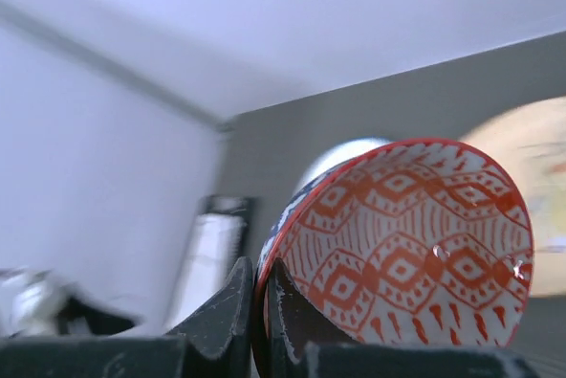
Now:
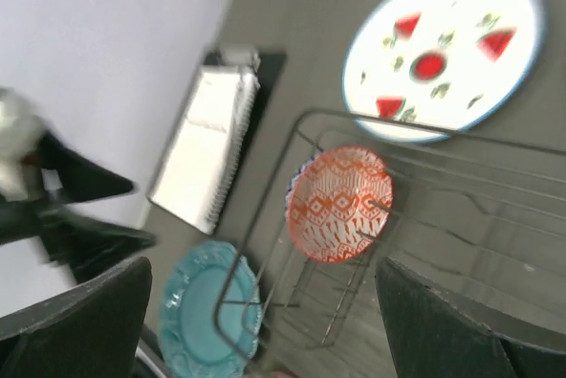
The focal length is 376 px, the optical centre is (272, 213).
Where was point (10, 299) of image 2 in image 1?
out of view
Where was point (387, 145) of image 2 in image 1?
hidden
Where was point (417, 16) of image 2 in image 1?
hidden
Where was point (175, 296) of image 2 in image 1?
out of view
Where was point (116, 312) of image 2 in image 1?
on the gripper
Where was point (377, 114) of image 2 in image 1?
hidden
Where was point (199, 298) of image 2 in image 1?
out of view
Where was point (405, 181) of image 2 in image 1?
hidden
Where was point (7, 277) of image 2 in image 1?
out of view
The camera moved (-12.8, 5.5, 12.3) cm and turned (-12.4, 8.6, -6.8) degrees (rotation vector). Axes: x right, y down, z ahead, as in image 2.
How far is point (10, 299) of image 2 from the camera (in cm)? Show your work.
Same point in image 1: out of view, so can't triangulate
Depth ≈ 66.2 cm
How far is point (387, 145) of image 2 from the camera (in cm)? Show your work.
Same point in image 1: hidden, so can't triangulate
Depth ≈ 44.1 cm
